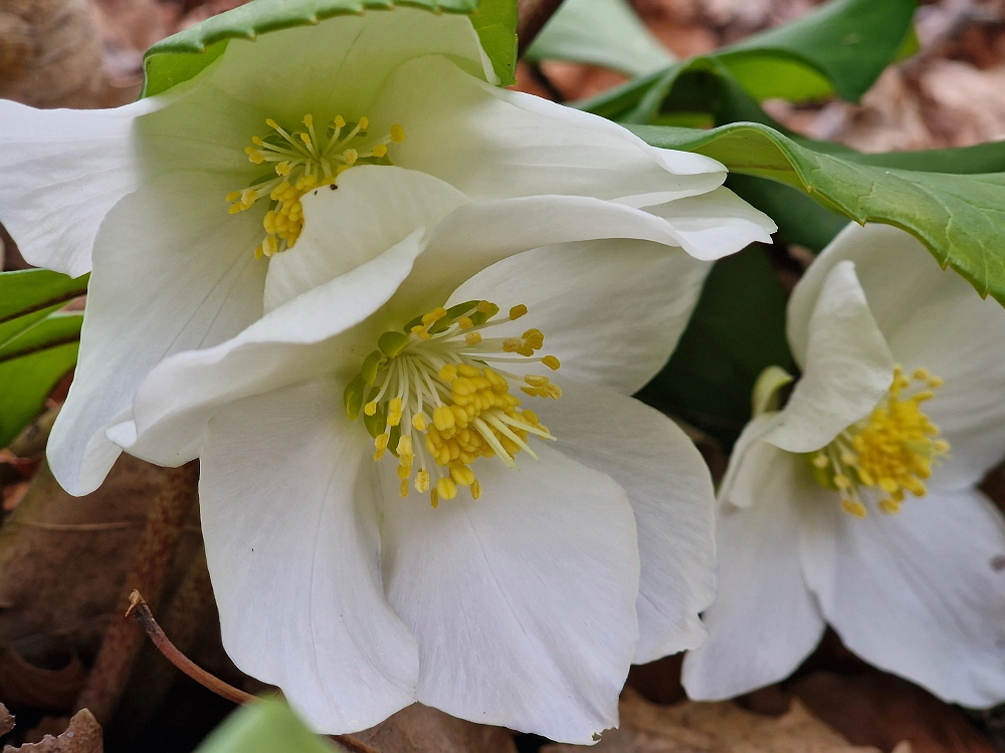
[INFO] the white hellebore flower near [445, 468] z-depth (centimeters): 15.8
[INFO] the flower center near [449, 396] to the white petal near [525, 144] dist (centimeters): 3.2
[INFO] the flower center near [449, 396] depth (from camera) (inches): 6.1
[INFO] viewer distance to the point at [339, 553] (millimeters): 144
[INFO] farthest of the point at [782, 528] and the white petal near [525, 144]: point at [782, 528]
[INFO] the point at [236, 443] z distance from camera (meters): 0.138
